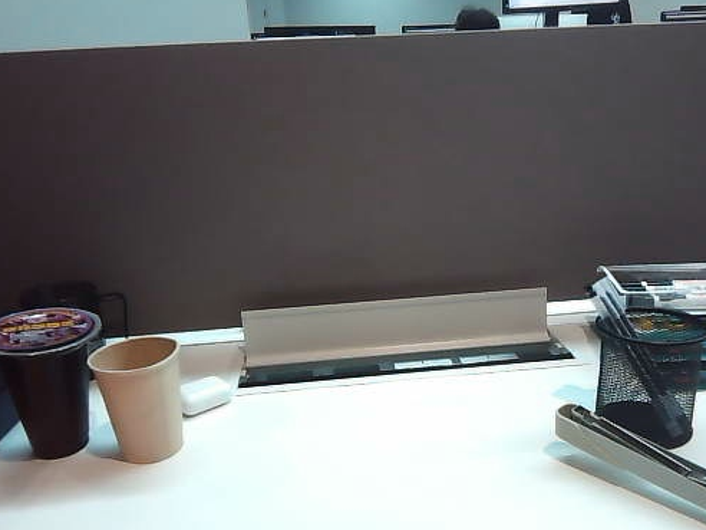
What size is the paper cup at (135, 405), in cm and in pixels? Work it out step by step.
Actual span ≈ 10.7 cm
Edge pixels: (132, 338), (138, 462)
Span in the image = sqrt((138 - 132)^2 + (462 - 338)^2) = 124 px
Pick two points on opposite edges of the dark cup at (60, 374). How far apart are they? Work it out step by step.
Actual span ≈ 11.5 cm
Edge pixels: (25, 310), (88, 426)
Span in the image = sqrt((88 - 25)^2 + (426 - 310)^2) = 132 px
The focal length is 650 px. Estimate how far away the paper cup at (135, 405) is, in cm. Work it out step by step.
Distance from the camera = focal length * actual span / span in the image = 650 * 10.7 / 124 = 56.1 cm
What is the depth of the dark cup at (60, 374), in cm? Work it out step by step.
Distance from the camera = focal length * actual span / span in the image = 650 * 11.5 / 132 = 56.6 cm
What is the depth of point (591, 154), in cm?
76.4
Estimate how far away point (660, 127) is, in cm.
76.2
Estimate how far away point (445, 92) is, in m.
0.719
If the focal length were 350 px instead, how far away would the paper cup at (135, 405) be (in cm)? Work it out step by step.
Distance from the camera = focal length * actual span / span in the image = 350 * 10.7 / 124 = 30.2 cm
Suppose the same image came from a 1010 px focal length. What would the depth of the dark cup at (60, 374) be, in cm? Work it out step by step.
Distance from the camera = focal length * actual span / span in the image = 1010 * 11.5 / 132 = 88.0 cm
